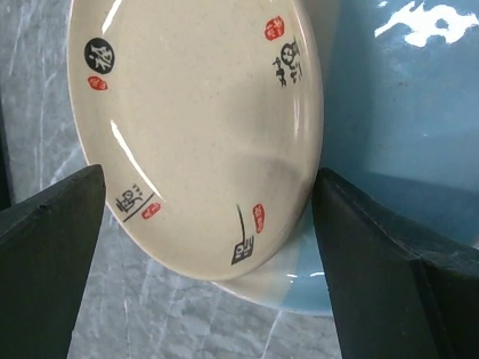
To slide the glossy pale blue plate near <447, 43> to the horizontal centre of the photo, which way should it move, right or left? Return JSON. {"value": "left"}
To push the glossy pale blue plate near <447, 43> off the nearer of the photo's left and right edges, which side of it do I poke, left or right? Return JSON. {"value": "left"}
